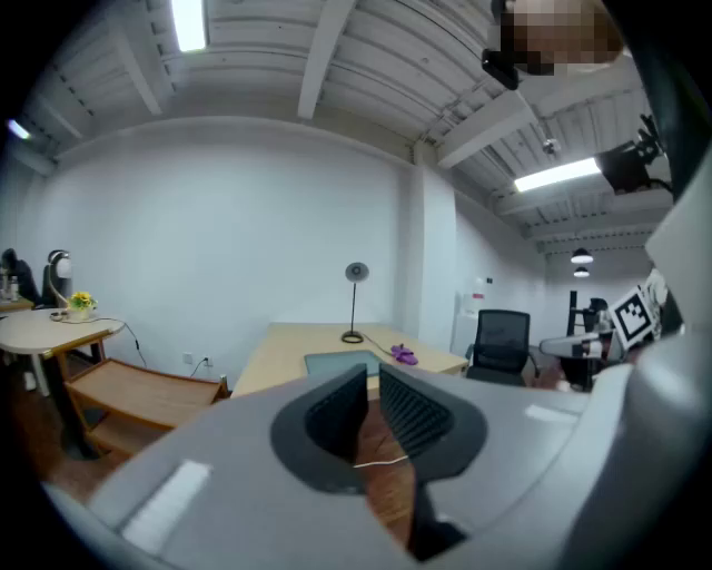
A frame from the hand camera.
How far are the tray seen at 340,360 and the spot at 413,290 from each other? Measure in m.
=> 1.07 m.
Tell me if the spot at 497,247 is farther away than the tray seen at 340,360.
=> Yes.
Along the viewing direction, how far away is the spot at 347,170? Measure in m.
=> 1.35 m.
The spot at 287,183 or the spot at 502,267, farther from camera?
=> The spot at 502,267.
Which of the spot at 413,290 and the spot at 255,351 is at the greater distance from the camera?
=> The spot at 413,290.
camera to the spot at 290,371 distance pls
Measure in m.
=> 0.54 m.
